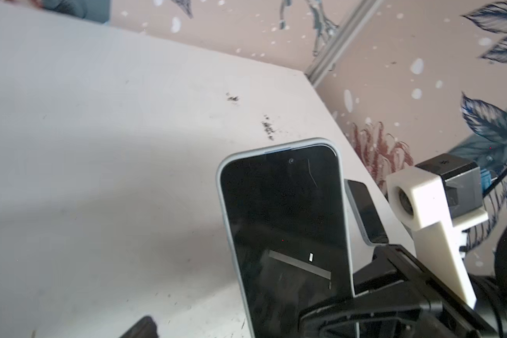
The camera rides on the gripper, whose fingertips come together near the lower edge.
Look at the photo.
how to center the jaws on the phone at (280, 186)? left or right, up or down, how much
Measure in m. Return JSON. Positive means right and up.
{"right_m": -0.001, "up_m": 0.015}
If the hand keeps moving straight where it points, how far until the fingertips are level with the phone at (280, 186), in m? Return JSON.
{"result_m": 0.073}
